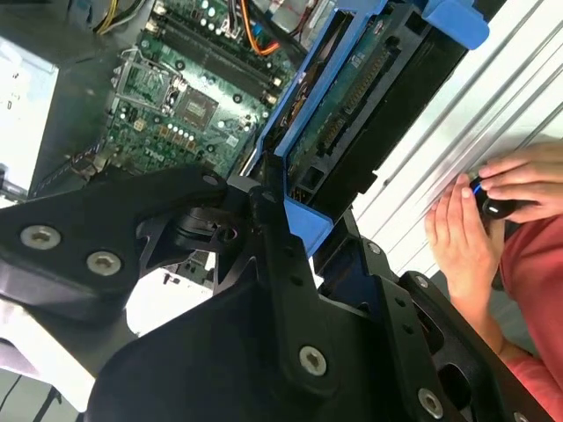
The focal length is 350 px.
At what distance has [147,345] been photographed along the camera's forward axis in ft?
0.20

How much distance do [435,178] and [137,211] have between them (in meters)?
0.48

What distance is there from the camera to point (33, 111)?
29.2 centimetres

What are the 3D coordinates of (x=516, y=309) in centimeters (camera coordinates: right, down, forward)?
(55.5, 23.6, 80.8)

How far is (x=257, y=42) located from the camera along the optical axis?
14.43 inches

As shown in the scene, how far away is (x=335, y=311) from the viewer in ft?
0.29

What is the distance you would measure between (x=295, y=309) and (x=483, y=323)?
0.65m

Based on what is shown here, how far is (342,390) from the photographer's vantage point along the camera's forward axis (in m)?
0.07

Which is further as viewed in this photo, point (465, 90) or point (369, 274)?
point (465, 90)

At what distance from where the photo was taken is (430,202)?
511 millimetres

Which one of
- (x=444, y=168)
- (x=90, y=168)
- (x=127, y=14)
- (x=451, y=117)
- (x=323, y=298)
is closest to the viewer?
(x=323, y=298)

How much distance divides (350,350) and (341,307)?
14 mm

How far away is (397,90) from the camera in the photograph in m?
0.11

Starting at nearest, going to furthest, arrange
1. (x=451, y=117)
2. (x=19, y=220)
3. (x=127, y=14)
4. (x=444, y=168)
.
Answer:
(x=19, y=220)
(x=127, y=14)
(x=451, y=117)
(x=444, y=168)

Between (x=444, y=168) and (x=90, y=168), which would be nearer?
(x=90, y=168)

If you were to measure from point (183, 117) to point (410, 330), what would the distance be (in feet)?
1.33

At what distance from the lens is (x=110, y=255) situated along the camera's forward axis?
0.224 ft

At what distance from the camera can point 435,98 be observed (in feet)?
1.43

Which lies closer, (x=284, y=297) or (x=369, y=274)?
(x=284, y=297)

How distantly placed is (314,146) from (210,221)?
48mm

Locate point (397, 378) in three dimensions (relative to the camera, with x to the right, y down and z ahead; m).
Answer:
(0.024, 0.034, 0.070)

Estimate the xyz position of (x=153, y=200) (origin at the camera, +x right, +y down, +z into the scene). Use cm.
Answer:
(-3.2, -0.2, 8.9)

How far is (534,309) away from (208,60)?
711 millimetres
